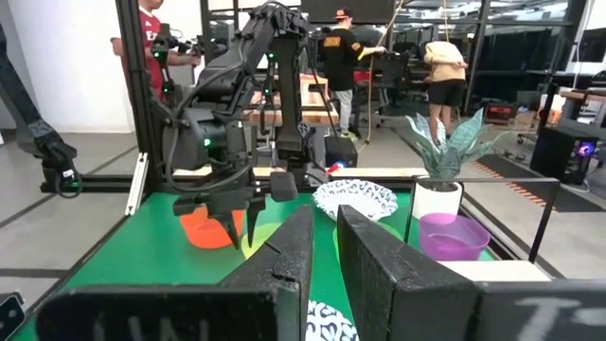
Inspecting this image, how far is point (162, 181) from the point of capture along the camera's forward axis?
737mm

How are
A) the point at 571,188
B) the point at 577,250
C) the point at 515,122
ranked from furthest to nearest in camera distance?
the point at 515,122 > the point at 571,188 > the point at 577,250

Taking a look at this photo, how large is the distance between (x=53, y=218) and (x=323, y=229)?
2183 millimetres

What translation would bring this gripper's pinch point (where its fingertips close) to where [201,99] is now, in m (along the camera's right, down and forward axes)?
(-0.146, -0.111, 0.292)

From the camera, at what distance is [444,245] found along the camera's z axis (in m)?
0.52

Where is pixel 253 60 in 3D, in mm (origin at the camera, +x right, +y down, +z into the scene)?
(-77, -161, 449)

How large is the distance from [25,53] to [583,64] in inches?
201.40

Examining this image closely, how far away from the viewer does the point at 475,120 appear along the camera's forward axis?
587 millimetres

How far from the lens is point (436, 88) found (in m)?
2.73

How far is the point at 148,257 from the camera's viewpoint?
0.50 m

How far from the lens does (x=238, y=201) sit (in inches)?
17.18

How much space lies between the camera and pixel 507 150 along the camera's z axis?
286.7 cm

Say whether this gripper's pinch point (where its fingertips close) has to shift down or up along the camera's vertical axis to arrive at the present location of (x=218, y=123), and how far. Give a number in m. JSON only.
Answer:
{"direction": "up", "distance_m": 0.082}

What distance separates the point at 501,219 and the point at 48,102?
172.37 inches

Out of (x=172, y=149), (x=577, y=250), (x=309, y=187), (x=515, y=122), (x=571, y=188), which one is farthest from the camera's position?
(x=515, y=122)

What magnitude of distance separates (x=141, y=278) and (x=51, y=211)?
7.149ft

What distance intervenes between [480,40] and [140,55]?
12.349ft

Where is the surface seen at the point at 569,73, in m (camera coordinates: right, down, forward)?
(2.120, -0.788, 2.476)

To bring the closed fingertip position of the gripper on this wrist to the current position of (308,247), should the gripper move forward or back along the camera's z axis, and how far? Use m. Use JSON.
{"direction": "back", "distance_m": 0.034}

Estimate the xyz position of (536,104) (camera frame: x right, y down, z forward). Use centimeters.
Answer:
(248.1, -71.8, 331.6)

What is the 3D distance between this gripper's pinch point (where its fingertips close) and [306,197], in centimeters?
60.5

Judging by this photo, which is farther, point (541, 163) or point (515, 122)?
point (515, 122)

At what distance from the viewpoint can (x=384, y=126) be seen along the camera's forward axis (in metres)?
3.47

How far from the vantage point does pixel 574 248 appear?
5.458 ft

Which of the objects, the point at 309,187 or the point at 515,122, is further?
the point at 515,122

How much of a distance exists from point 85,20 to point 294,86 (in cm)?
348.7

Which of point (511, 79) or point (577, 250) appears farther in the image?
point (511, 79)
